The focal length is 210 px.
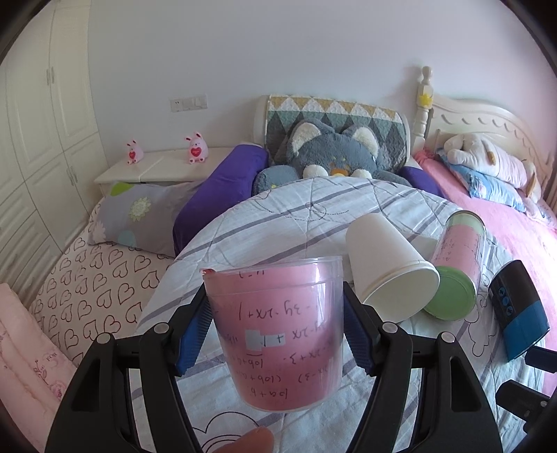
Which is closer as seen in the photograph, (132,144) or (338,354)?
(338,354)

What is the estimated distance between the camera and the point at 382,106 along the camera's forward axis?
0.89 meters

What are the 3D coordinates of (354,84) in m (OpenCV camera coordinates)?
(0.411, -0.736, 0.852)

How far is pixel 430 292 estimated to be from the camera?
139 millimetres

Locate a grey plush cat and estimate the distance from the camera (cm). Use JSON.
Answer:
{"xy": [334, 157], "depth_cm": 76.9}

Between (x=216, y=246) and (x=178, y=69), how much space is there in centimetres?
126.9

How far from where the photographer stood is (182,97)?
1.02m

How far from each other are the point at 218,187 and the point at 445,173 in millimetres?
1048

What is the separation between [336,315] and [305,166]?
30.38 inches

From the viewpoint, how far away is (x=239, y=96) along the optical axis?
996mm

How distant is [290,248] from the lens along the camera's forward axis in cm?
23.3

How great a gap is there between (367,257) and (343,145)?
71.9cm

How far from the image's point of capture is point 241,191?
2.154 feet

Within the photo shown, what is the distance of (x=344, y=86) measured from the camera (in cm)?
87.1

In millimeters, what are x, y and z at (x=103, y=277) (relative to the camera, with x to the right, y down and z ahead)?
(-721, 205, 682)

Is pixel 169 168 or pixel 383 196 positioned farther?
pixel 169 168

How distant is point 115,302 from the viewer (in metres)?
0.60

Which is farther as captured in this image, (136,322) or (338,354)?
(136,322)
